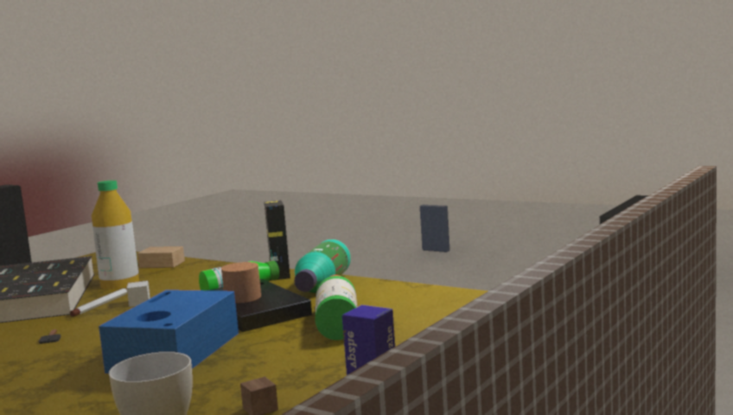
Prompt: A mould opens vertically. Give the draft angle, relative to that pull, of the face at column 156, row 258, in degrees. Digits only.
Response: 0

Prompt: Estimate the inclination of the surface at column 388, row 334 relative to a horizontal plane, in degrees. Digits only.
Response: 90

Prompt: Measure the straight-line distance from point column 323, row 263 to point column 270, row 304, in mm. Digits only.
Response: 127

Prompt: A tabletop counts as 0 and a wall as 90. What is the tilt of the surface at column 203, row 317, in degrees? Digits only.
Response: 89

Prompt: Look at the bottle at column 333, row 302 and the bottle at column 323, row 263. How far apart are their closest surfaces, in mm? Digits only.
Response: 23

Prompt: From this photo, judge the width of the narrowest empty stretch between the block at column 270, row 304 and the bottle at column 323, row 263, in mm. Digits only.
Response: 14

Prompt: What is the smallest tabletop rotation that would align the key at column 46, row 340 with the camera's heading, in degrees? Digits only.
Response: 11

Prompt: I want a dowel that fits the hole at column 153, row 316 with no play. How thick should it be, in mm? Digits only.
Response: 39

